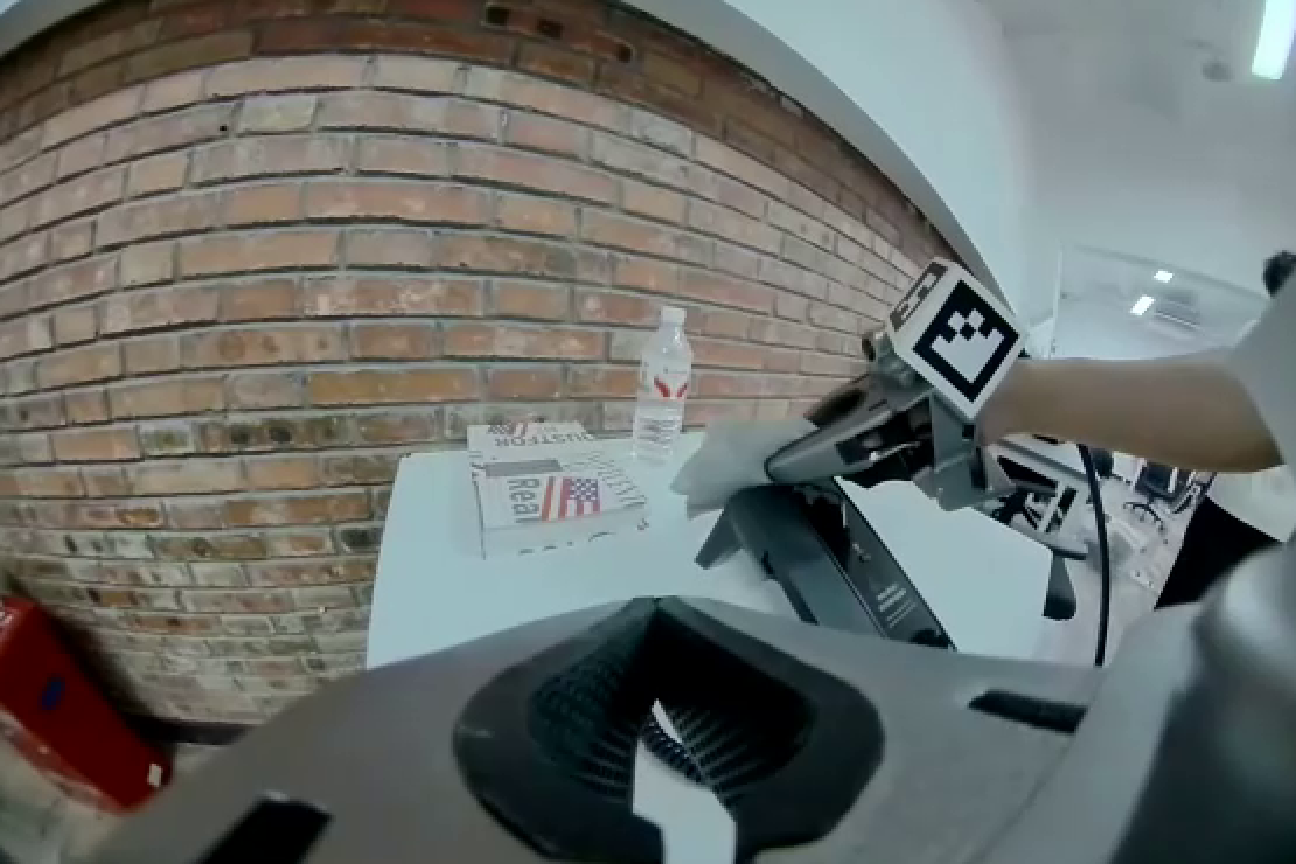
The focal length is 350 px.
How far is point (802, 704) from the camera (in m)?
0.049
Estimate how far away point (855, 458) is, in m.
0.218
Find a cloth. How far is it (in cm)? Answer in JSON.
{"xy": [729, 461], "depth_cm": 27.7}
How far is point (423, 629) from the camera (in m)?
0.207
